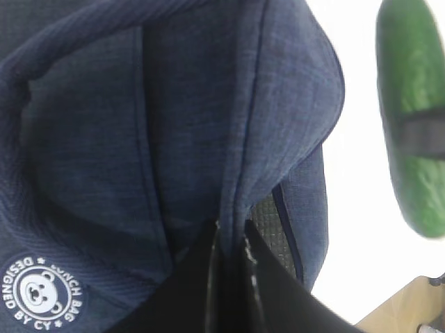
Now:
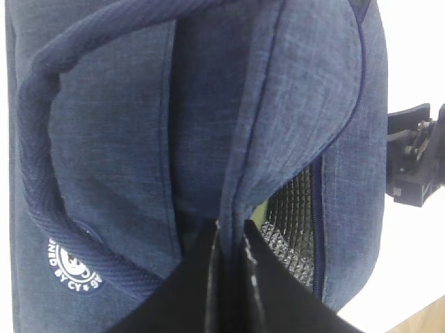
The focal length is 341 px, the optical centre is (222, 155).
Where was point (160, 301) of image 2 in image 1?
on the gripper
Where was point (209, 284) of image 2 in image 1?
on the gripper
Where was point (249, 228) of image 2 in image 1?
on the gripper
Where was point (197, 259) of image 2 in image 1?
on the gripper
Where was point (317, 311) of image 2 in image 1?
on the gripper
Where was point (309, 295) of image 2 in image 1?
on the gripper
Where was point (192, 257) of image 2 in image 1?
on the gripper
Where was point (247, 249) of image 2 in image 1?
on the gripper
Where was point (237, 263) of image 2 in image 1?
on the gripper
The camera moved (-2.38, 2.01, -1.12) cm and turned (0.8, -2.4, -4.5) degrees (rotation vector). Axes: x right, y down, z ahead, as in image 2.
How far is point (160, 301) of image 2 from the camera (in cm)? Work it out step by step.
Same point in image 1: it moves with the camera, so can't triangulate
Estimated depth ~ 7.1 cm
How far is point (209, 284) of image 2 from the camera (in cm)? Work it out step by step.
Same point in image 1: it moves with the camera, so can't triangulate
Estimated depth ~ 7.9 cm
